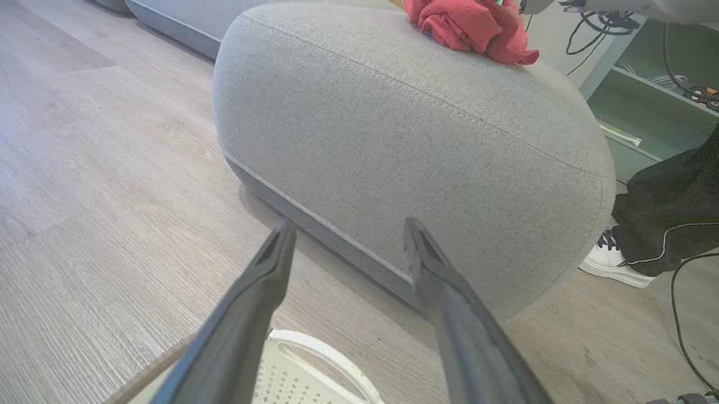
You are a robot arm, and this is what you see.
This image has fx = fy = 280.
3D dist point x=145, y=120 to point x=370, y=94 ... 67.9 cm
camera range to the grey seat at x=421, y=140 ... 28.3 cm
the grey seat at x=421, y=140–point x=171, y=247 distance ... 43.0 cm
farther item, point x=171, y=247 vs point x=145, y=120 ... Point x=145, y=120
